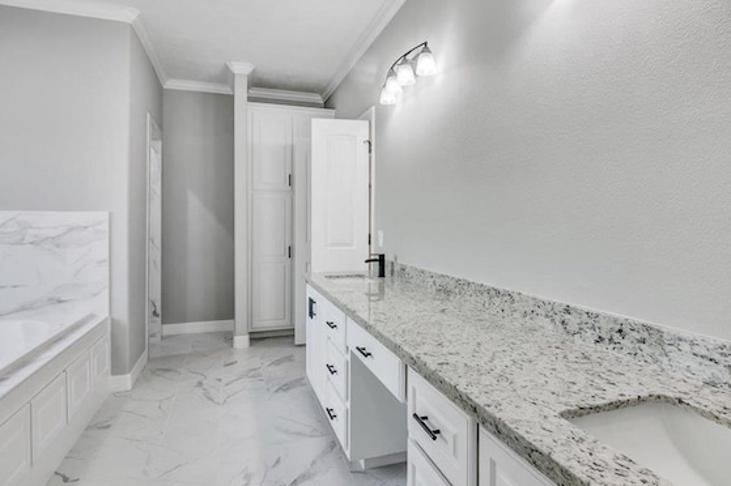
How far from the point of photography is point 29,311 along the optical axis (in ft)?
9.91

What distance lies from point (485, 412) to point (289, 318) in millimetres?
3937

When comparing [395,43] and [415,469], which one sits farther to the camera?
[395,43]

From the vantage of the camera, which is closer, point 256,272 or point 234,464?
point 234,464

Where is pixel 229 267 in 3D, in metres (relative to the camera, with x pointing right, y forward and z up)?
(-1.54, 5.01, -0.27)

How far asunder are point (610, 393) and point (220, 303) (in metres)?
4.65

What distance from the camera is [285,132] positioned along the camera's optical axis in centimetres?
455

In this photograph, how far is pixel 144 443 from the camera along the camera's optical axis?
2.47m

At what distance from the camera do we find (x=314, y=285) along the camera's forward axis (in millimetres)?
2615

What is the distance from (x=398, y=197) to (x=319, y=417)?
148 centimetres

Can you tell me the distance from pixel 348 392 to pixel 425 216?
1.04 metres

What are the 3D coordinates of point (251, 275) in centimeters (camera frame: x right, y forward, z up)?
(-115, 449, -33)

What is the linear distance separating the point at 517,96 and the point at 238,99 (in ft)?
10.8

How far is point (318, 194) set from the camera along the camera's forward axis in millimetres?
3534

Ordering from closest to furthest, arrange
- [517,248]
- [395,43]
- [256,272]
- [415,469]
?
[415,469] → [517,248] → [395,43] → [256,272]

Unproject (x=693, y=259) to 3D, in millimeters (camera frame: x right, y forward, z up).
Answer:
(787, 999, -39)

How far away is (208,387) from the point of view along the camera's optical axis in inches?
129

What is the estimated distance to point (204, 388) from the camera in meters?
3.26

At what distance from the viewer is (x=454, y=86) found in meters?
2.10

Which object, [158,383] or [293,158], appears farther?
[293,158]

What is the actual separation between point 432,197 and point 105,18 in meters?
2.74

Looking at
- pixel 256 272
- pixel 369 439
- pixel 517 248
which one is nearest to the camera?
pixel 517 248

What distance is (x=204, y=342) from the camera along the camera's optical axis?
449cm
